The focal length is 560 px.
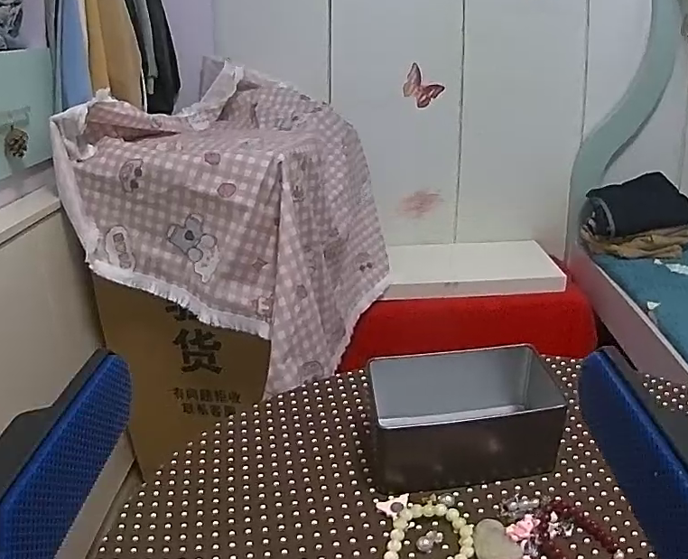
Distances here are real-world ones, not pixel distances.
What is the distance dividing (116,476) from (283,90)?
110.5cm

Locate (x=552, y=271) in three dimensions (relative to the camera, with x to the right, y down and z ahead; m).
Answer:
(0.598, -0.012, 1.538)

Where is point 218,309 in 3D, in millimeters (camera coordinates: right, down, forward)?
(-221, 56, 979)

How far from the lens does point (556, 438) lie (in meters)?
0.40

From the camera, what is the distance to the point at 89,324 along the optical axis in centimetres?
110.0

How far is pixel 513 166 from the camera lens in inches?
66.67

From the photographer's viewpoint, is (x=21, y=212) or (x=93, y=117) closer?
(x=21, y=212)

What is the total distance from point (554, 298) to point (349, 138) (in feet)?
2.35

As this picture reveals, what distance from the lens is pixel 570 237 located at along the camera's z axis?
5.709 feet

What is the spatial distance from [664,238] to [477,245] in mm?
604

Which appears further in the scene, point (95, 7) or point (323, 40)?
point (323, 40)

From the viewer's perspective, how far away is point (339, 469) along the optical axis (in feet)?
1.44

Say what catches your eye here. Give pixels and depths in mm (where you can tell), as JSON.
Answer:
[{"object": "dark red bead bracelet", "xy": [578, 531]}, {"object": "pink checked cloth", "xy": [222, 190], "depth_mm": 950}, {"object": "brown carton", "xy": [186, 387], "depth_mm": 1171}, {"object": "cream bead bracelet", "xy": [429, 531]}, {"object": "grey metal box", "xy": [466, 418]}]

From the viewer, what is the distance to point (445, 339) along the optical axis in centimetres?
151.7

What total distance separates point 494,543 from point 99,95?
1021 millimetres

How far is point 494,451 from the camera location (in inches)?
15.56

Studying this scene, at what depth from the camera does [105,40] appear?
1.11 m

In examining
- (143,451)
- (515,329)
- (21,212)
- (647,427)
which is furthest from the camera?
(515,329)
